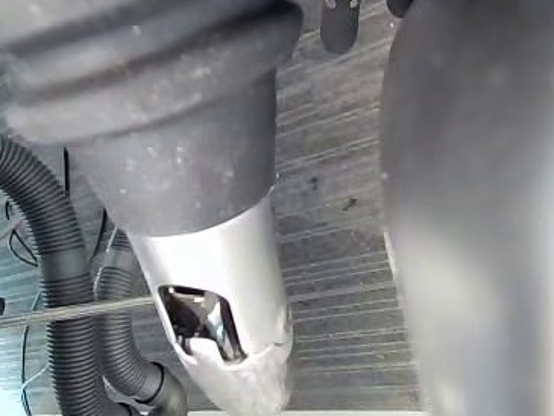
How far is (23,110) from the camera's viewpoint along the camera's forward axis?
36 mm

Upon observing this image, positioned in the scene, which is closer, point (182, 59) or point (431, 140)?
point (182, 59)

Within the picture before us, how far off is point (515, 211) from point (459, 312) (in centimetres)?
1.2

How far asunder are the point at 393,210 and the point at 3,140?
1.512 feet

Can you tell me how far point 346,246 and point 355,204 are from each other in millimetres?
69

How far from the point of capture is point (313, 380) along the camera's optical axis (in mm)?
798

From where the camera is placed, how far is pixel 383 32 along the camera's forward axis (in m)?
0.605

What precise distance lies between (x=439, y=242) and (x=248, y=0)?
0.107 ft

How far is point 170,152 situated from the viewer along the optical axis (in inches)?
1.53

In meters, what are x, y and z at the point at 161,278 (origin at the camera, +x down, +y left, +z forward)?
(0.007, 0.012, 0.046)

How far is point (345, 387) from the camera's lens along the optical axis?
784mm

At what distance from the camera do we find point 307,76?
64.8cm

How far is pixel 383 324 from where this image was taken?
72.9 centimetres

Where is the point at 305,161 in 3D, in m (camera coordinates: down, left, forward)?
(-0.069, -0.042, 0.686)

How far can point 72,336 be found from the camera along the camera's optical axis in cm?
46.9

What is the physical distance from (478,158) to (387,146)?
0.022 metres

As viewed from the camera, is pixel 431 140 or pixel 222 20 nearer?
pixel 222 20

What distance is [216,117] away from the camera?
39 millimetres

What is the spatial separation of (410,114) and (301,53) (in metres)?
0.611

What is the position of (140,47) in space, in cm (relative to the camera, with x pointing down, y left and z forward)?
(-1.2, 1.0, 3.4)

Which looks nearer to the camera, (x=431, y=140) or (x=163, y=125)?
(x=163, y=125)
